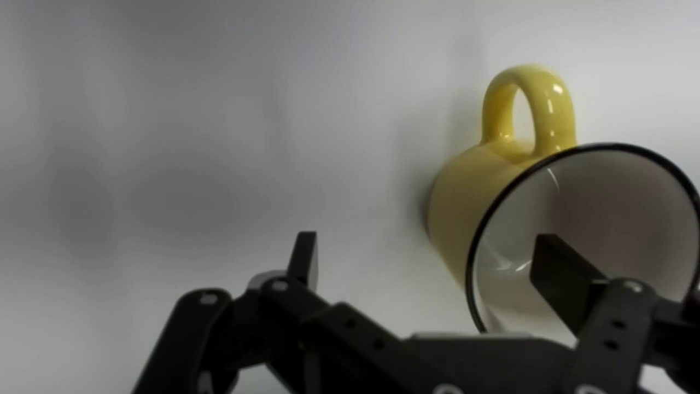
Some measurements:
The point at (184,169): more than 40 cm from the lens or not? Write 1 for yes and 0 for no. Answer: 0
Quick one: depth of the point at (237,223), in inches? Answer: about 9.1 in
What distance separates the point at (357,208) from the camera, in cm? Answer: about 23.4 cm
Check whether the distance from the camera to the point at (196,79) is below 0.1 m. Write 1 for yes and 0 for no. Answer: 0
